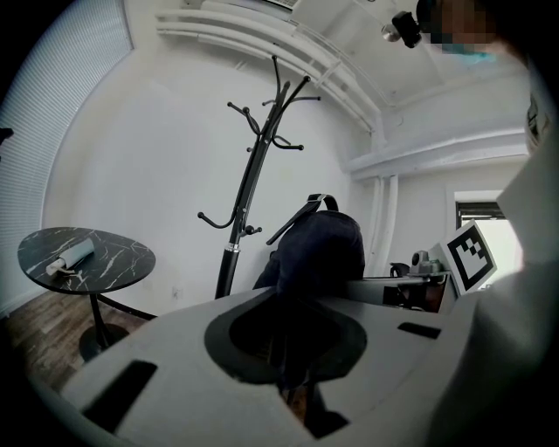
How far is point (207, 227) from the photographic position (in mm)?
903

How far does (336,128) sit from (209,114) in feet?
4.791

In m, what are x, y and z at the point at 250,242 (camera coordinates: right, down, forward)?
(-0.240, 0.160, 1.046)

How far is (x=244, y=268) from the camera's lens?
103.1 cm

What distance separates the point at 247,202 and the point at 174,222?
0.776 metres

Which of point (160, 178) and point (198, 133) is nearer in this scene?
point (160, 178)

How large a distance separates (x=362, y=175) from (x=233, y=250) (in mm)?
1693

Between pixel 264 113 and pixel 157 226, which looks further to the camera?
pixel 264 113

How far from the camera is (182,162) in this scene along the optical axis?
79.5 cm

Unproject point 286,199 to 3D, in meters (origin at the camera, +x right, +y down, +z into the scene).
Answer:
(0.056, -0.207, 1.162)

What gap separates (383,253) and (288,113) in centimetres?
170.2

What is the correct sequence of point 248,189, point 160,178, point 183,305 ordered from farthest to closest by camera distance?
point 183,305 → point 160,178 → point 248,189

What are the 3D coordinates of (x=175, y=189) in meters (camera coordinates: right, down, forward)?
(-0.748, -0.242, 0.792)

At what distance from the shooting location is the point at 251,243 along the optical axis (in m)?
1.052

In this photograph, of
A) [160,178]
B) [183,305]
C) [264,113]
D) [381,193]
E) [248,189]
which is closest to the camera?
[248,189]

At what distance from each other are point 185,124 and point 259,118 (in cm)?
64.3

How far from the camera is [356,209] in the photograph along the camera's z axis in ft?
5.172

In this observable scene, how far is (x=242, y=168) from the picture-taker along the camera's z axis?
3.249 ft

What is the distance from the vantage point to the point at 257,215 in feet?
3.482

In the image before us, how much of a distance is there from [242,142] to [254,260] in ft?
3.255

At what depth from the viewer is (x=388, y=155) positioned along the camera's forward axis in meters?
0.980

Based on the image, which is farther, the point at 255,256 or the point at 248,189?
the point at 255,256

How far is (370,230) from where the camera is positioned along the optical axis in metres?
1.250
